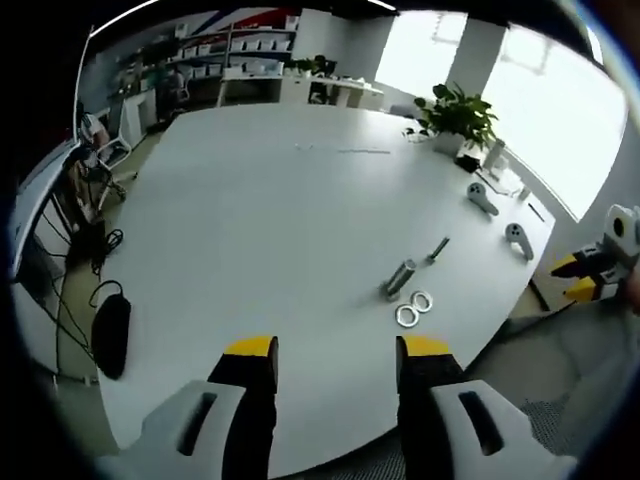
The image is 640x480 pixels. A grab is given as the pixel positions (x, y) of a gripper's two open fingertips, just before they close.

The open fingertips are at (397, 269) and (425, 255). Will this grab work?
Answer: No

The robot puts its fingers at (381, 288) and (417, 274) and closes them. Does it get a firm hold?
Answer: Yes

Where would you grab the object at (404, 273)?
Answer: [[386, 267], [412, 292]]

